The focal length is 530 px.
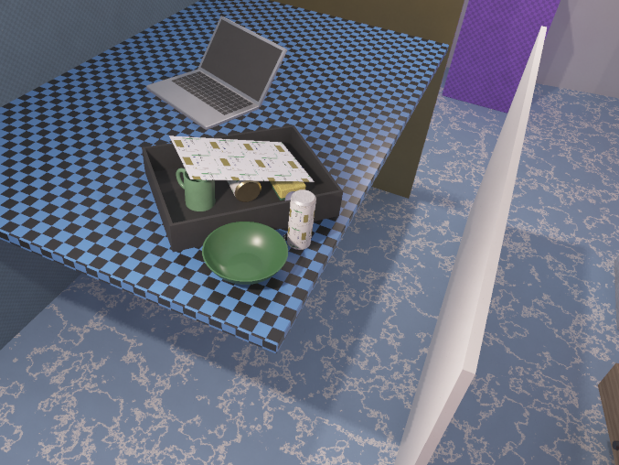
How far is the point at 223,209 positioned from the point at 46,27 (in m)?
0.84

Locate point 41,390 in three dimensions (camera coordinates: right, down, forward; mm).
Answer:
(-866, 509, 1730)

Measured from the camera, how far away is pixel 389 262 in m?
2.32

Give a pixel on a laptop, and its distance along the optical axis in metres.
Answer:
(224, 77), 1.693 metres

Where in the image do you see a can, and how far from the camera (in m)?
[301, 219], 1.121 m

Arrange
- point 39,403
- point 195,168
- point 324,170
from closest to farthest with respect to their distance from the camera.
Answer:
1. point 195,168
2. point 324,170
3. point 39,403

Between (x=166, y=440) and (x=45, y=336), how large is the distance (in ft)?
2.00

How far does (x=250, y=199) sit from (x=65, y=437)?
0.98 metres

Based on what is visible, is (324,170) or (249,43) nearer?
(324,170)

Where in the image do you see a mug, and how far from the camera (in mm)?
[197, 191], 1207 mm

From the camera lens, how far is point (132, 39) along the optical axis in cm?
190.1

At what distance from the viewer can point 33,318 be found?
1928mm

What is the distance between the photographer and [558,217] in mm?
2674

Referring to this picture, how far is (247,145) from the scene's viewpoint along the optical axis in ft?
4.39

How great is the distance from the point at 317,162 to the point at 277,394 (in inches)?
34.36

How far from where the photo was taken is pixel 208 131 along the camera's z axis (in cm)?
150.7

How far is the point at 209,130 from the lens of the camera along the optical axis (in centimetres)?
151.2

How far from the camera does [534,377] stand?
1950 mm

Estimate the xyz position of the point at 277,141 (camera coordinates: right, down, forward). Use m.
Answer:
(-0.086, -0.246, 1.437)

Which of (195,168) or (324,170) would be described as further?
(324,170)
